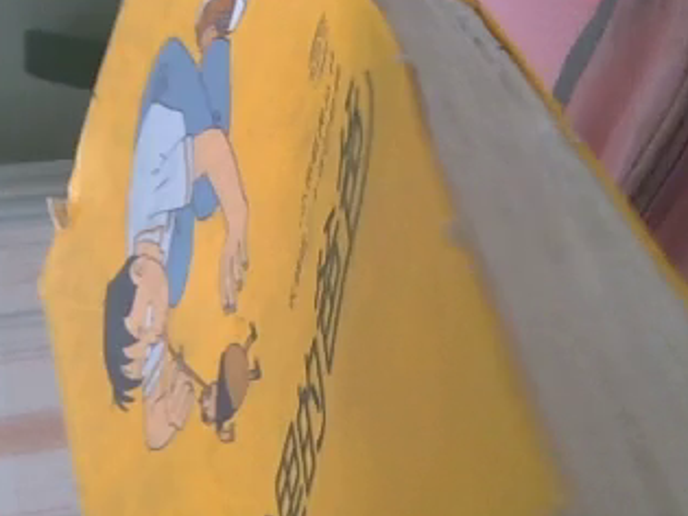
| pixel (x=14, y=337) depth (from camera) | 0.76 meters |
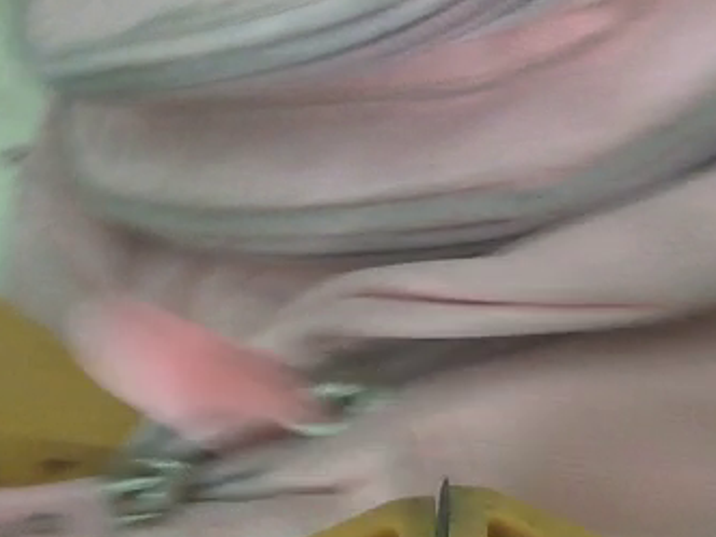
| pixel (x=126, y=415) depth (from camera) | 0.15 meters |
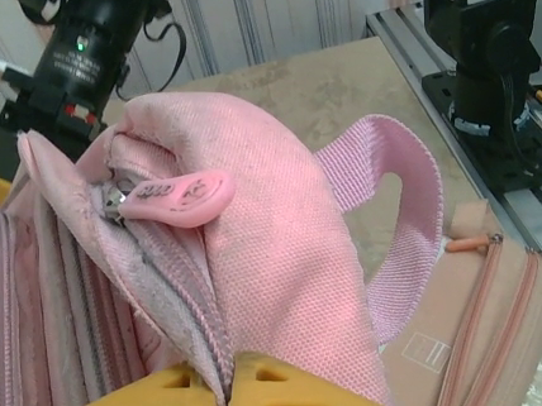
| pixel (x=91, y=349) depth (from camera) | 0.11 meters |
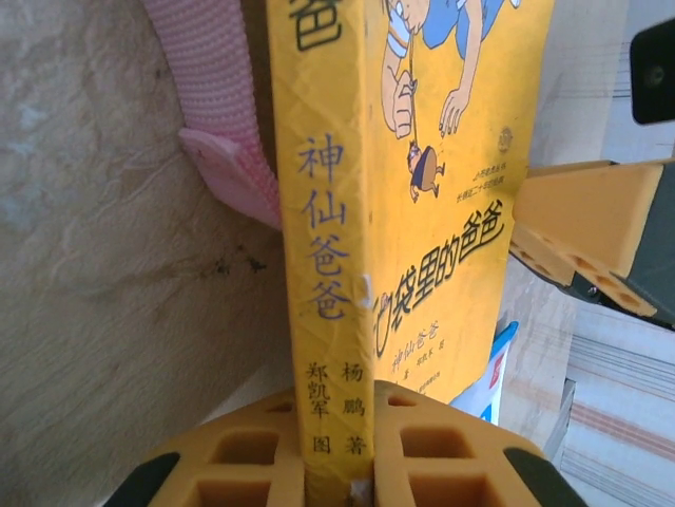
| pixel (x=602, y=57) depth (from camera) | 0.29 meters |
